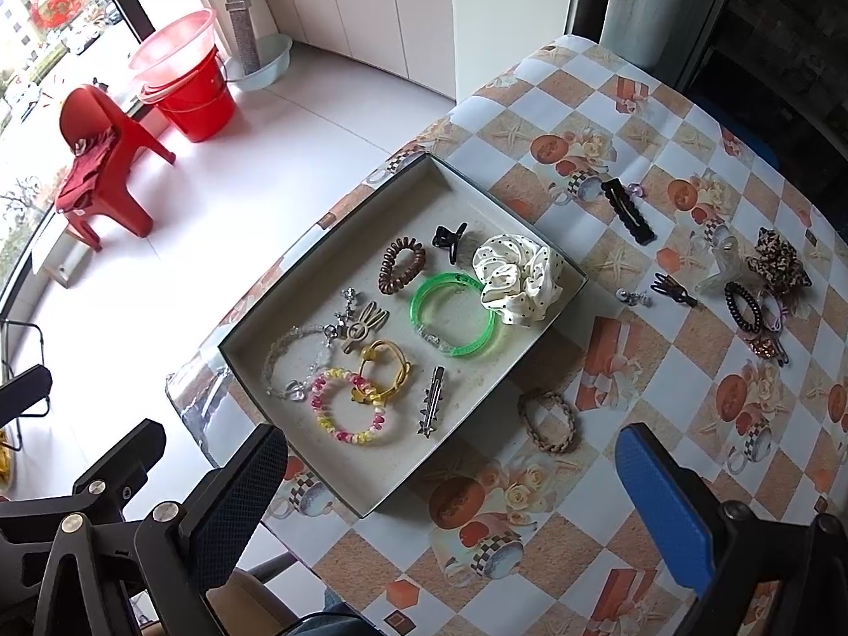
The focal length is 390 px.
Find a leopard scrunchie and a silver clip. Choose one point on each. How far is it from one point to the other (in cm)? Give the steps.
Leopard scrunchie: pixel (779, 262), depth: about 34.0 cm
Silver clip: pixel (432, 401), depth: about 33.6 cm
Difference across the image: about 42.8 cm
Depth difference = 34.0 - 33.6 = 0.4 cm
Straight-line distance = sqrt(difference across the image^2 + depth difference^2) = sqrt(42.8^2 + 0.4^2) = 42.8 cm
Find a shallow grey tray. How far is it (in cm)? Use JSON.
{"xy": [328, 252], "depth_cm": 37.3}
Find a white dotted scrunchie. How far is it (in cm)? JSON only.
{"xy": [518, 277], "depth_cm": 33.7}
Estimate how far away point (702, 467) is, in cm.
31.2
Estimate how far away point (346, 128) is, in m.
1.169
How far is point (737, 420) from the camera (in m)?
0.323
